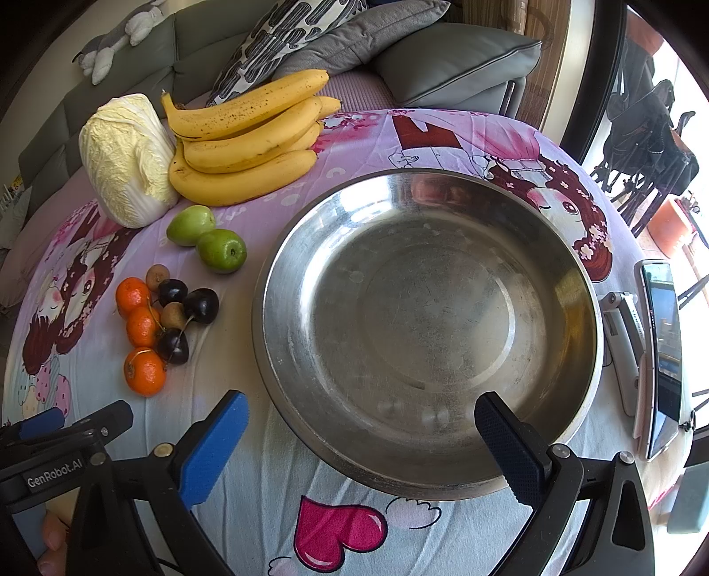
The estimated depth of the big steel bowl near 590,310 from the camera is 5.5 in.
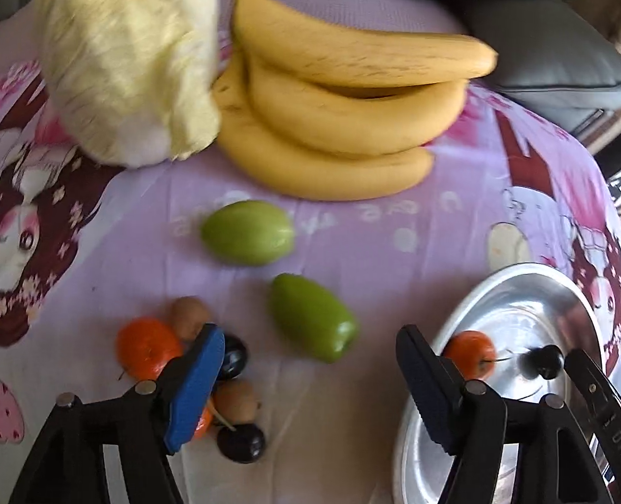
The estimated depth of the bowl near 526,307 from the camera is 7.5 in.
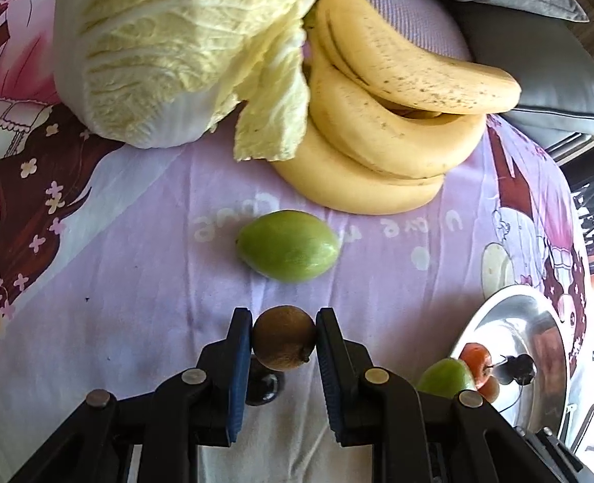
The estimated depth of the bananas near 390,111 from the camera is 6.9 in.
